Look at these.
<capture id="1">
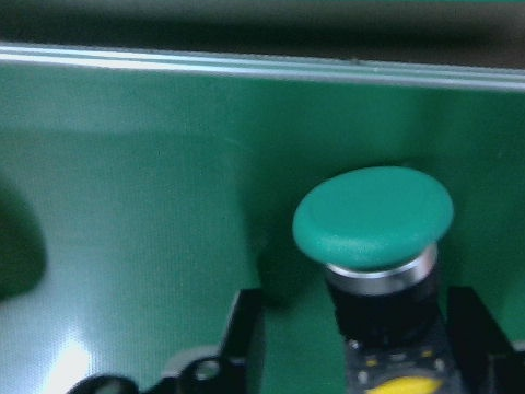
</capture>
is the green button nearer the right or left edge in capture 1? right
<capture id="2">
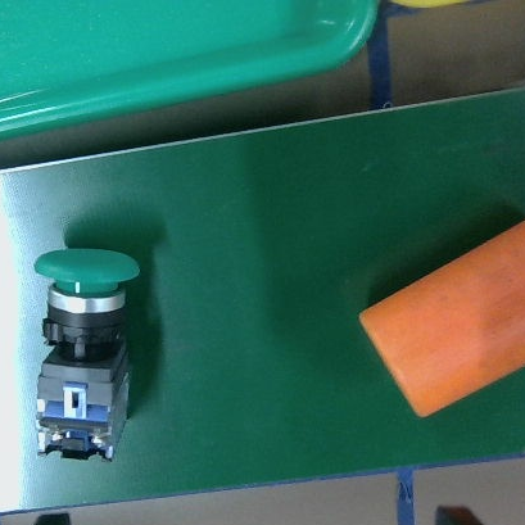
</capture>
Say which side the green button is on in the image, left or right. left
